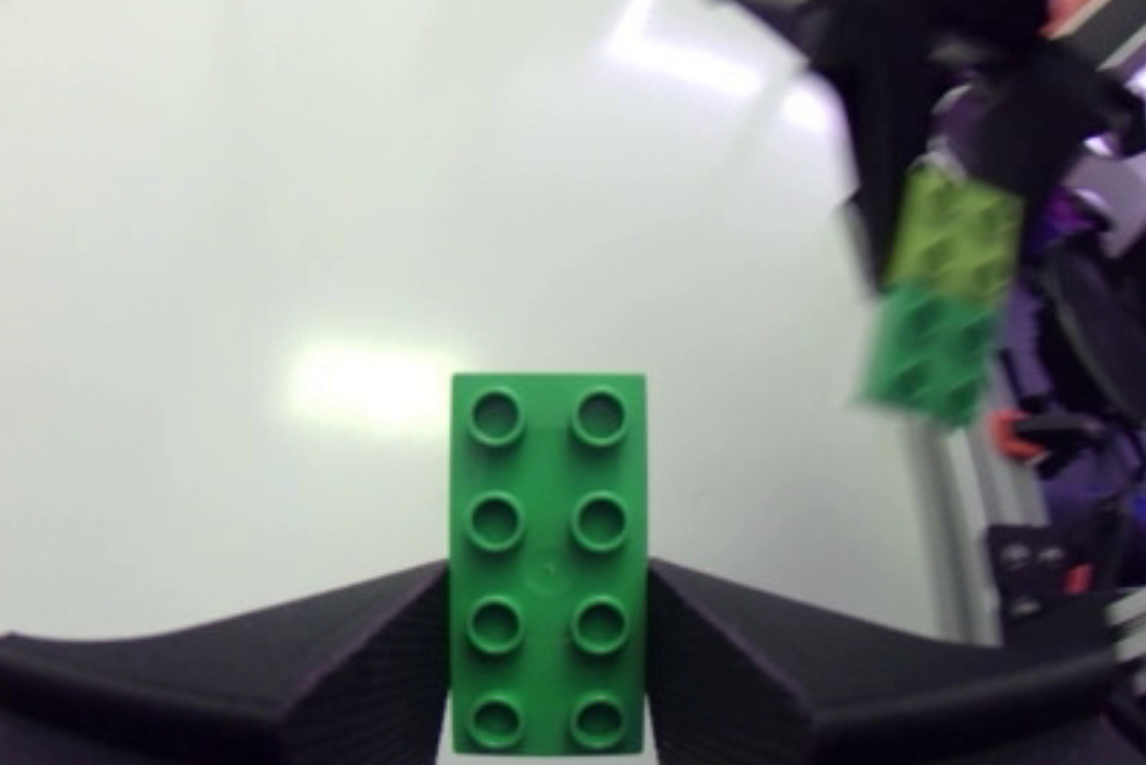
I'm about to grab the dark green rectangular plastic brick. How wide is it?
0.031 m
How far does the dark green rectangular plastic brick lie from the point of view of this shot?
0.098 m
